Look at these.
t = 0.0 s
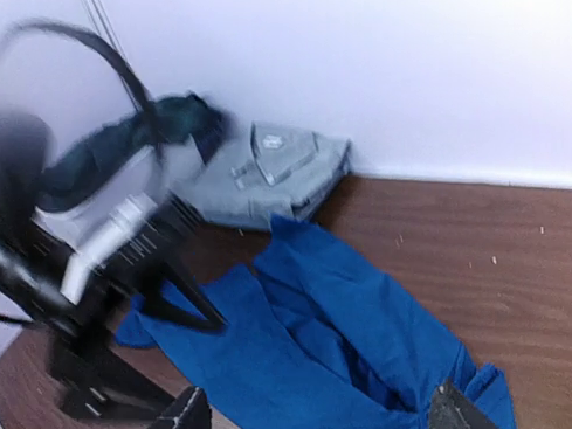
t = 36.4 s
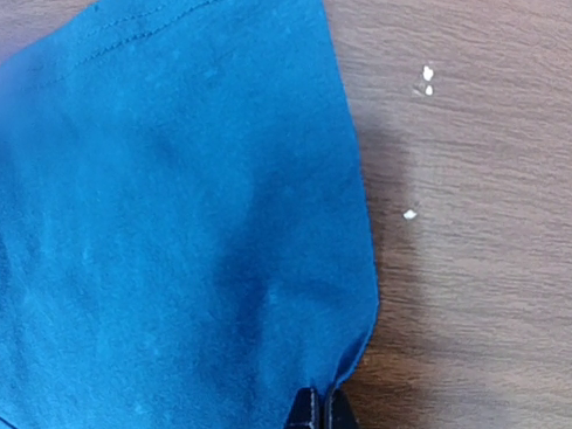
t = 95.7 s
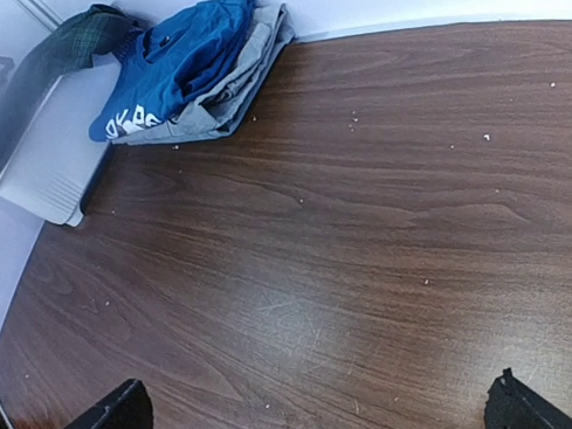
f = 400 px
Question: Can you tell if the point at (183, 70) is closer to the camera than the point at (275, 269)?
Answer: no

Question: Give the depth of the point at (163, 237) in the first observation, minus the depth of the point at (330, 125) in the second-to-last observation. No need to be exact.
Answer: 10cm

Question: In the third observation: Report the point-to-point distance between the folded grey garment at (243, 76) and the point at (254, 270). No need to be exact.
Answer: 24cm

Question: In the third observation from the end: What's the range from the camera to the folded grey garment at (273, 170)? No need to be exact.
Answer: 68cm

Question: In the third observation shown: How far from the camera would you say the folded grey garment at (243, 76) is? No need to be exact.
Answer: 47cm

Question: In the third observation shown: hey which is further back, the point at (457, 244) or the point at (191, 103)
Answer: the point at (191, 103)

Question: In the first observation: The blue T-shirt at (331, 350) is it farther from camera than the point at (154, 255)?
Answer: yes

